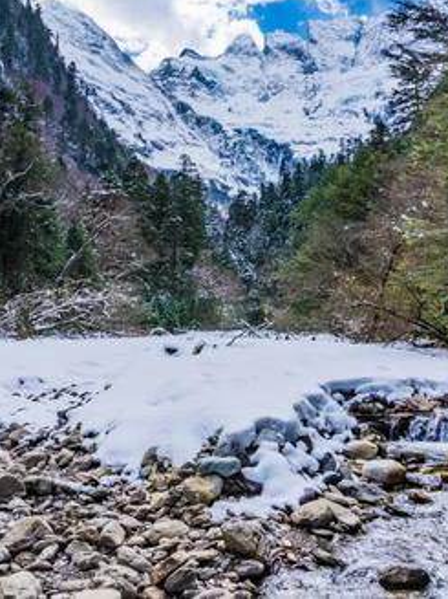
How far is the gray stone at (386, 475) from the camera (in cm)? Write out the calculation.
Edges: (361, 472), (406, 472)
True size ≈ 38.7 cm
Size in pixels = 406 − 361 = 45 px
Focal length ≈ 700 px
Distance from the camera = focal length × true size / size in pixels = 700 × 38.7 / 45 = 602.0 cm
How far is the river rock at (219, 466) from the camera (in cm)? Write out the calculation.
Edges: (197, 466), (242, 466)
True size ≈ 34.3 cm
Size in pixels = 242 − 197 = 45 px
Distance from the camera = focal length × true size / size in pixels = 700 × 34.3 / 45 = 533.6 cm
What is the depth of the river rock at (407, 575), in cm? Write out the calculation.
Edges: (377, 578), (431, 578)
True size ≈ 31.5 cm
Size in pixels = 431 − 377 = 54 px
Distance from the camera = focal length × true size / size in pixels = 700 × 31.5 / 54 = 408.3 cm
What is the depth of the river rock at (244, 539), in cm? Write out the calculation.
Edges: (221, 539), (262, 539)
True size ≈ 25.6 cm
Size in pixels = 262 − 221 = 41 px
Distance from the camera = focal length × true size / size in pixels = 700 × 25.6 / 41 = 437.1 cm
